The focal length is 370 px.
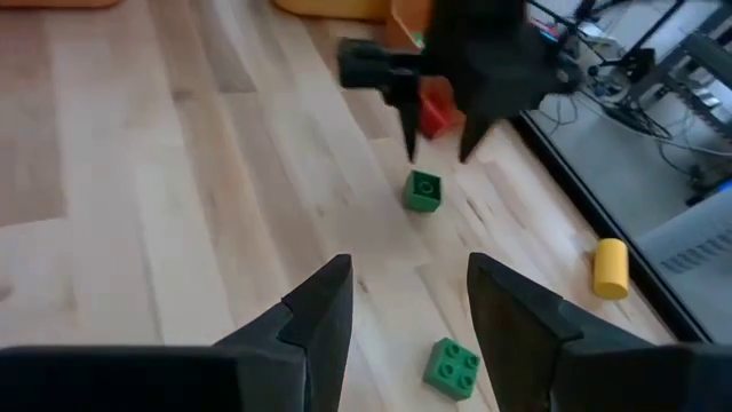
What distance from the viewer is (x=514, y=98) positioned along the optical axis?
241mm

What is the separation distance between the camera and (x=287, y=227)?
31.4 cm

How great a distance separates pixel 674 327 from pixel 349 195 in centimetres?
36.6

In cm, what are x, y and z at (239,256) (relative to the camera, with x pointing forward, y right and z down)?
(28.6, -10.4, 3.8)

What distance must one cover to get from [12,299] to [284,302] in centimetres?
25.8

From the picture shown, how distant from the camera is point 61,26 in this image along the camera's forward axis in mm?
357

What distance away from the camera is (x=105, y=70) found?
0.345 m

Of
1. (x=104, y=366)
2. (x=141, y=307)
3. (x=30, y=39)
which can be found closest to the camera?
(x=104, y=366)

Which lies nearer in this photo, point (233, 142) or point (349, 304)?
point (349, 304)

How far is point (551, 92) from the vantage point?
0.899 ft

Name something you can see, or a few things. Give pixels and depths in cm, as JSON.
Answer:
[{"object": "red block", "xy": [435, 115], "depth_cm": 42.1}, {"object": "small green block", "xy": [423, 190], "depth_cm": 36.7}]

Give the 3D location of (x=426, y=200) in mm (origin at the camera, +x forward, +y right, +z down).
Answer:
(353, 50, -7)

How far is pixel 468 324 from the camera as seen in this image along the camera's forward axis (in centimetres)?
31.5

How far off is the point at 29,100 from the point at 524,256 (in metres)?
0.468

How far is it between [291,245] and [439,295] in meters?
0.135

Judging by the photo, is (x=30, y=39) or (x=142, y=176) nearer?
(x=142, y=176)

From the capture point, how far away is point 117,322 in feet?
0.778

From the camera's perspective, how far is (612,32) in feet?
9.972
